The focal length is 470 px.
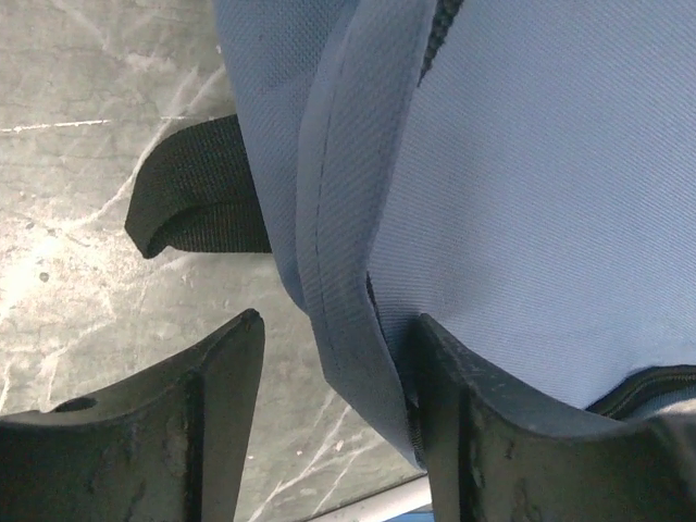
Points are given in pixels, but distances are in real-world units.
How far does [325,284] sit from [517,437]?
2.31 inches

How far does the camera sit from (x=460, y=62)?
125 mm

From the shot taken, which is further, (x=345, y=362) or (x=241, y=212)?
(x=241, y=212)

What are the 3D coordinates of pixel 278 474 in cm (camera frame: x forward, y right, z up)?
(22.8, -3.4, -10.4)

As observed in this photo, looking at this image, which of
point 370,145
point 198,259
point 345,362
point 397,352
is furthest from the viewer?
point 198,259

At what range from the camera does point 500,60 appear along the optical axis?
0.127m

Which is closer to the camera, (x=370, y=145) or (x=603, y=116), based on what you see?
(x=370, y=145)

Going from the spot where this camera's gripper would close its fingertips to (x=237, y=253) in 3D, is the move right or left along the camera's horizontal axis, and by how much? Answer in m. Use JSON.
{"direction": "left", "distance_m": 0.037}

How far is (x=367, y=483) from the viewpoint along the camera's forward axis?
24.9 cm

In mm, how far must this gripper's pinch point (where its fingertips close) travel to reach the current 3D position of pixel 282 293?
44

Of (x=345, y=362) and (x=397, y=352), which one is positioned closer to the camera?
(x=345, y=362)

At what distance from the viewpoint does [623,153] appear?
15.0 cm

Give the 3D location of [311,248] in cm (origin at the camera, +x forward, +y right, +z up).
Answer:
(10.1, -0.8, 0.3)

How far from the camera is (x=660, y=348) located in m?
0.195

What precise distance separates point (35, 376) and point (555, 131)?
0.652 ft

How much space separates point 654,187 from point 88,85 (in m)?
0.184

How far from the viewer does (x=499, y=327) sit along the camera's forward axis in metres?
0.165

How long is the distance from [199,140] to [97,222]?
4.5cm

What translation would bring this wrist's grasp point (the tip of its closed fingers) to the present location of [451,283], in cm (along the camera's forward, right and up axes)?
(0.0, 3.7, 1.1)

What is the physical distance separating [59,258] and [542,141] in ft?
0.527

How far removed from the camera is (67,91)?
0.454ft

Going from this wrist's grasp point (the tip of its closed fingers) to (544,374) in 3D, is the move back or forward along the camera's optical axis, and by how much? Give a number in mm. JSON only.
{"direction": "forward", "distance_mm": 32}

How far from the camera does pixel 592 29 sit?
0.430 ft

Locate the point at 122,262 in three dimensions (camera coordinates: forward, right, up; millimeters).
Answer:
(164, -78, -1)

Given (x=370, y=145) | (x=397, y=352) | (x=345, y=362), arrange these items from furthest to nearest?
(x=397, y=352)
(x=345, y=362)
(x=370, y=145)

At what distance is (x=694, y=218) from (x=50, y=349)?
23.8 centimetres

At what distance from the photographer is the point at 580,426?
0.209 feet
